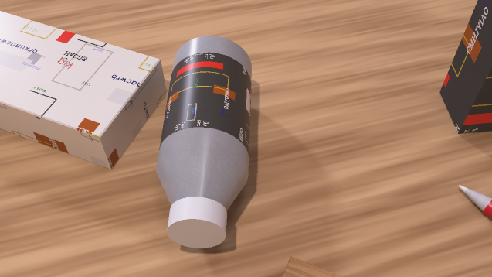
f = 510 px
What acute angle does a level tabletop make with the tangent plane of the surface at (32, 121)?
about 90°
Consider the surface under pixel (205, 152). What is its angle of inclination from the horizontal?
about 28°
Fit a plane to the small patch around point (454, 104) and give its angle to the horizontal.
about 90°
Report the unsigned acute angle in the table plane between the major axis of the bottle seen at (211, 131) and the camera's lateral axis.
about 88°
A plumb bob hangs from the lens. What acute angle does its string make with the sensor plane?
about 50°
